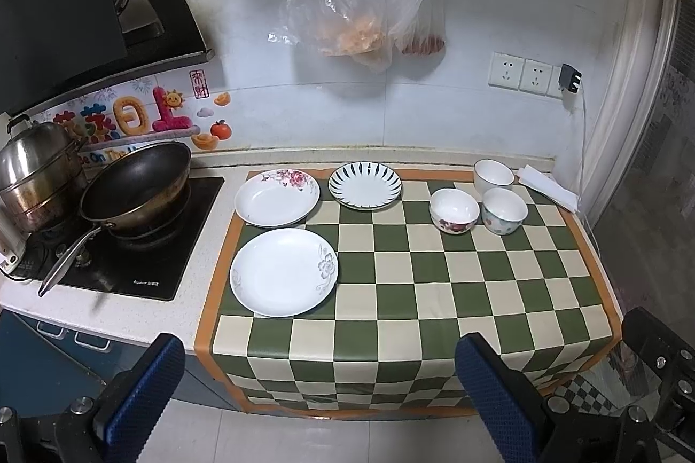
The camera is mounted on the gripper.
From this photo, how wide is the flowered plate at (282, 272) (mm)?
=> About 210 millimeters.
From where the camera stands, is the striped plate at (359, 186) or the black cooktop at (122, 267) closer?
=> The black cooktop.
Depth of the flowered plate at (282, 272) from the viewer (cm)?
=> About 64.2 centimeters.
